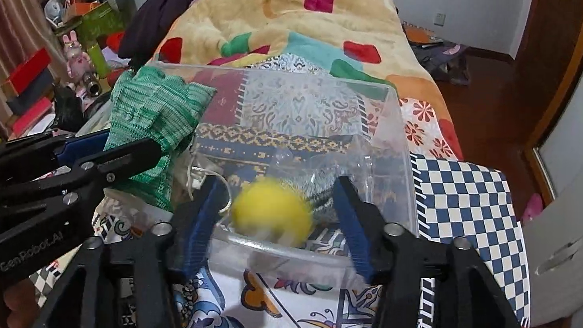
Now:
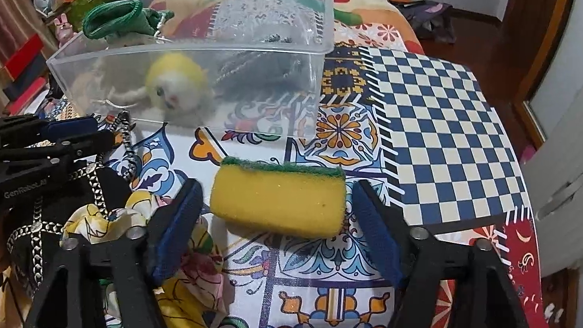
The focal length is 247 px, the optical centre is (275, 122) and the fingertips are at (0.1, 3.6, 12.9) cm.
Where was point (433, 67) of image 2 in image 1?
[474, 181]
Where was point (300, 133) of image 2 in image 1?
[353, 283]
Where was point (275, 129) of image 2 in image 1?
[328, 280]
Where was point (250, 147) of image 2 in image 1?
[304, 298]
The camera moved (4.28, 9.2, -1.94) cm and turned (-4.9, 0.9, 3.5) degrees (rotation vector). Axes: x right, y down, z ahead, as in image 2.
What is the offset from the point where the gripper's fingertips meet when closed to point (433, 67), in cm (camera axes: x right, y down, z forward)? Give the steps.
In image 1: (474, 181)
Lens distortion: too large to triangulate
Estimated depth ≈ 22.1 cm
Right of the camera ≈ 17.1 cm
Down from the camera ≈ -6.0 cm
Offset = (right, down, depth) - fingertips = (17.1, -6.0, 22.1) - (0.1, 3.6, 12.9) = (17.0, -9.6, 9.2) cm
Between the fingers? no
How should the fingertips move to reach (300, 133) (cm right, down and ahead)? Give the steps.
In image 1: (353, 283)
Lens distortion: too large to triangulate
Estimated depth ≈ 16.6 cm
Right of the camera = (x - centre x) · depth / focal length = (300 - 275) · 16.6 / 247 = 1.7 cm
Down from the camera = (y - centre y) · depth / focal length = (133 - 122) · 16.6 / 247 = 0.7 cm
Offset = (right, down, depth) - fingertips = (1.7, 0.7, 16.6) - (0.1, 3.6, 12.9) = (1.6, -2.9, 3.7) cm
Between the fingers? no
